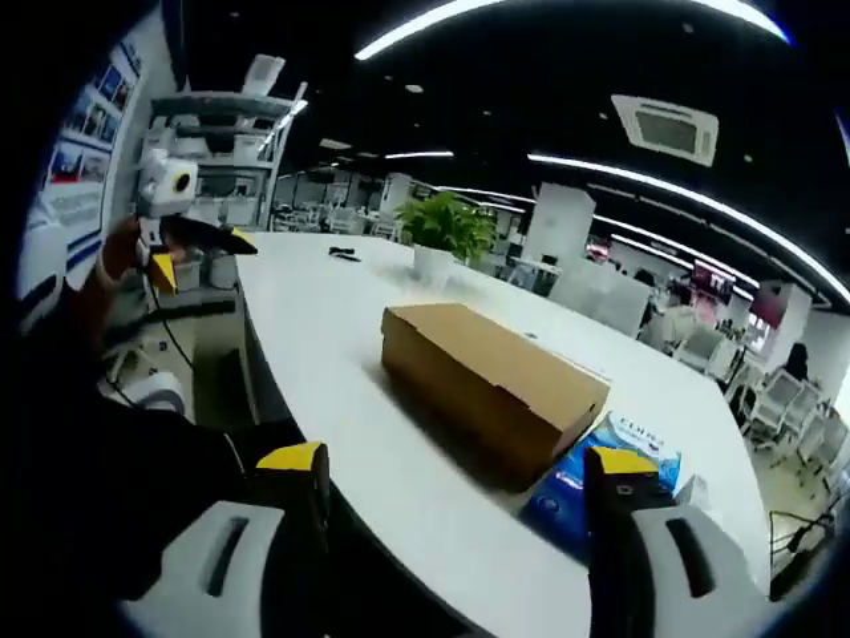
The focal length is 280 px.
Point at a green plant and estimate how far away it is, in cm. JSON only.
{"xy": [441, 222], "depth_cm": 90.0}
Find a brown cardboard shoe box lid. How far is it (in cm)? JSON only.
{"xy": [497, 386], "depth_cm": 26.9}
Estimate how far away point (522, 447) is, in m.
0.249
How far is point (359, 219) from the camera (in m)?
4.790
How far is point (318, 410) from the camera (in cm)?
29.6
